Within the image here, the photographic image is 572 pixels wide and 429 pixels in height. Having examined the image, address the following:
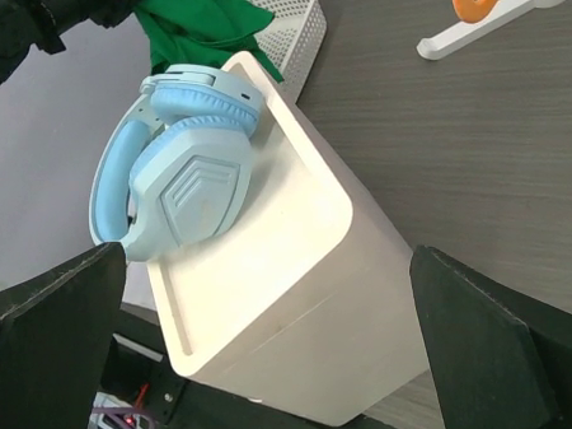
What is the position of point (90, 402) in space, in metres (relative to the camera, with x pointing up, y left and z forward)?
(-0.047, 0.048, 0.124)

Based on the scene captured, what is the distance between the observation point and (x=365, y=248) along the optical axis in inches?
14.07

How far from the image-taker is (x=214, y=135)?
1.260ft

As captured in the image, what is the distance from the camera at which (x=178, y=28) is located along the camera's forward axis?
2.300 ft

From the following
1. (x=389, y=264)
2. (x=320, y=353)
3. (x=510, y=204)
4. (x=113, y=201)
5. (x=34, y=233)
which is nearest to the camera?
(x=389, y=264)

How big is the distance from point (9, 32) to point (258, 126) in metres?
0.283

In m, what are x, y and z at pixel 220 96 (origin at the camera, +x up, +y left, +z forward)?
(0.099, 0.055, 0.413)

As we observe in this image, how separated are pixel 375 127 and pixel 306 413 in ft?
1.349

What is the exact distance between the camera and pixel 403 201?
0.650 meters

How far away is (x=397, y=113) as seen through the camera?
0.722 m

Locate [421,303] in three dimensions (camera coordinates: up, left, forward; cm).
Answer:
(-2.4, -3.7, 13.9)

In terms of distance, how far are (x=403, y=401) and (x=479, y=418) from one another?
0.476 m

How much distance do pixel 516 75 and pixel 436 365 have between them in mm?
620

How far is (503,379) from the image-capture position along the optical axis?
0.296 ft

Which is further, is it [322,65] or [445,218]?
[322,65]

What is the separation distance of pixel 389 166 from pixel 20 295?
62.7 cm

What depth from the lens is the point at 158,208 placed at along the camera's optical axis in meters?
0.390

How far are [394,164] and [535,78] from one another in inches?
8.10

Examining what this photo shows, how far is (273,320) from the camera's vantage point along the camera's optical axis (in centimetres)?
37.1

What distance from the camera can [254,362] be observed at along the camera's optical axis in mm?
403

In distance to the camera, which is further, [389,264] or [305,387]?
[305,387]

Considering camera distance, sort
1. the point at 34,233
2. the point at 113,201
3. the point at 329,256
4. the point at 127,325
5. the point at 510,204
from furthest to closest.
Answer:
the point at 34,233 > the point at 127,325 > the point at 510,204 > the point at 113,201 > the point at 329,256

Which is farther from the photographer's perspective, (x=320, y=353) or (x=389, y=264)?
(x=320, y=353)
